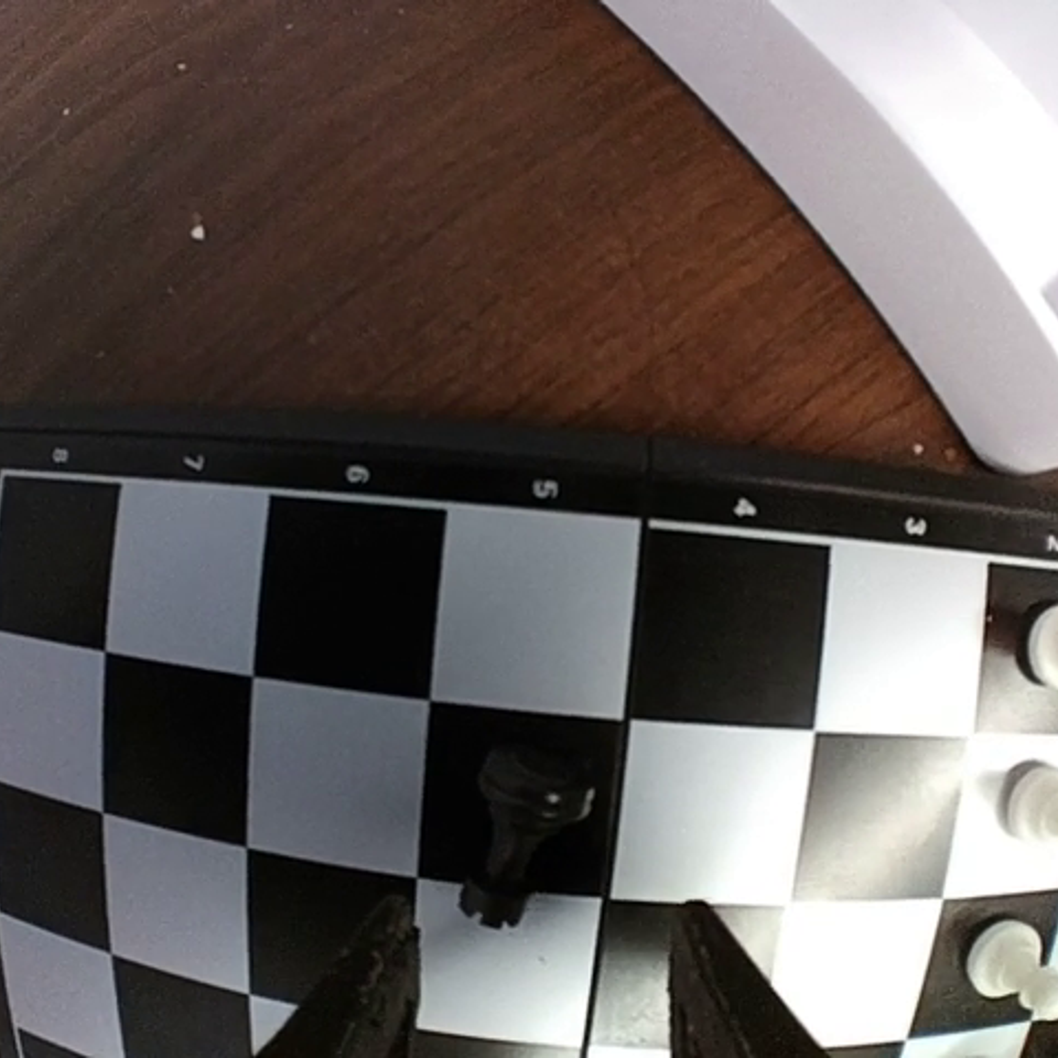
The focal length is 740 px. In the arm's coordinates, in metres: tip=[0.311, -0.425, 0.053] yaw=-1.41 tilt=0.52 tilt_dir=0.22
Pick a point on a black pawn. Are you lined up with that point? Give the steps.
Black pawn: at (541, 792)
Spot straight below the gripper: (549, 879)
Gap right in the image ≈ -0.001 m
Gap up in the image ≈ 0.017 m
Image right, in the arm's axes = (cos(yaw), sin(yaw)) = (cos(-1.41), sin(-1.41)) = (0.160, -0.987)
Image up, in the arm's axes = (-sin(yaw), cos(yaw)) = (0.987, 0.160)
Move = gap right × image right + gap up × image up = -0.001 × (0.160, -0.987) + 0.017 × (0.987, 0.160) = (0.017, 0.004) m
Goal = tip + move = (0.311, -0.425) + (0.017, 0.004) = (0.328, -0.421) m
Length of the move = √(0.017² + 0.004²) = 0.017 m
Lined up (within 0.02 m)? 0.017 < 0.02, so yes
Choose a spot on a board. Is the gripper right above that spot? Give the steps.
Board: at (256, 638)
Spot straight below the gripper: (549, 879)
Gap right in the image ≈ -0.051 m
Gap up in the image ≈ 0.041 m
Image right, in the arm's axes = (cos(yaw), sin(yaw)) = (cos(-1.41), sin(-1.41)) = (0.160, -0.987)
Image up, in the arm's axes = (-sin(yaw), cos(yaw)) = (0.987, 0.160)
Move = gap right × image right + gap up × image up = -0.051 × (0.160, -0.987) + 0.041 × (0.987, 0.160) = (0.032, 0.057) m
Goal = tip + move = (0.311, -0.425) + (0.032, 0.057) = (0.343, -0.368) m
Length of the move = √(0.032² + 0.057²) = 0.065 m
Lined up (within 0.02 m)? 0.065 ≥ 0.02, so no
